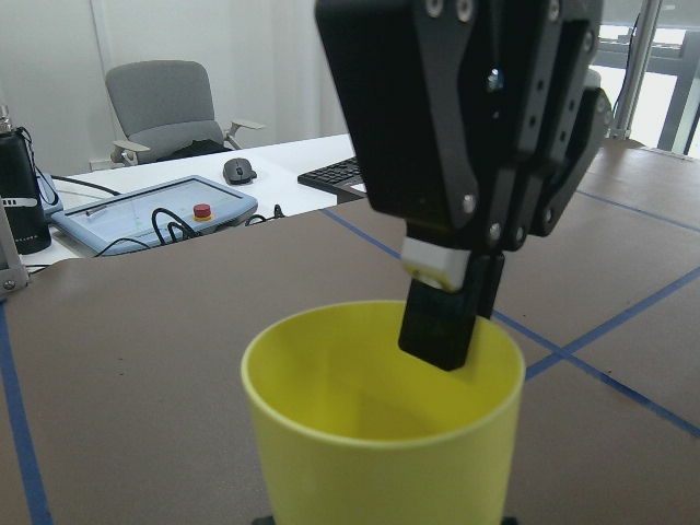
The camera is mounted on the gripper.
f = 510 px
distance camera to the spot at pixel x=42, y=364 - 42.0 cm.
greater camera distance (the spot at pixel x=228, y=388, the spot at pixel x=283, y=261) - The spot at pixel x=283, y=261.
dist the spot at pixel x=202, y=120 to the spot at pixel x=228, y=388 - 185.8 cm.
